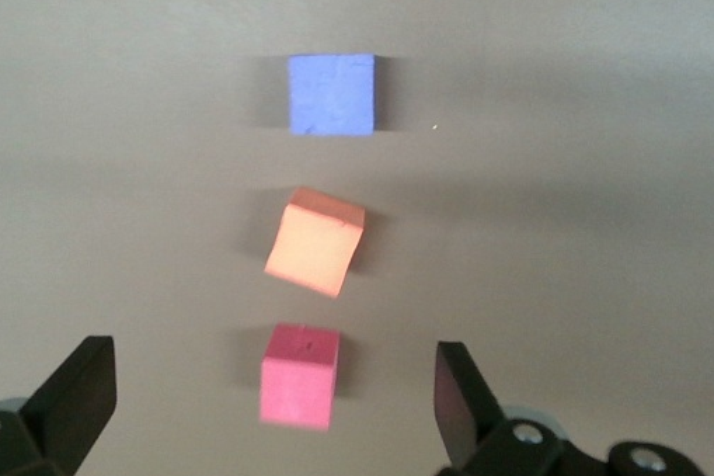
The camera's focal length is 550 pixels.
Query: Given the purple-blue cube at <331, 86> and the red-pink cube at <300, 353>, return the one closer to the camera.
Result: the purple-blue cube
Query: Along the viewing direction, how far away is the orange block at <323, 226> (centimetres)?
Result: approximately 42.2 centimetres
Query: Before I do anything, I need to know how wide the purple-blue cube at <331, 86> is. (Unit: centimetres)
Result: approximately 6.0 centimetres
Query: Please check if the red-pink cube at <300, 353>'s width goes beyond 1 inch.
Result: yes
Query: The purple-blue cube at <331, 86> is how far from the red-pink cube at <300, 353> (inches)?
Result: approximately 9.1 inches
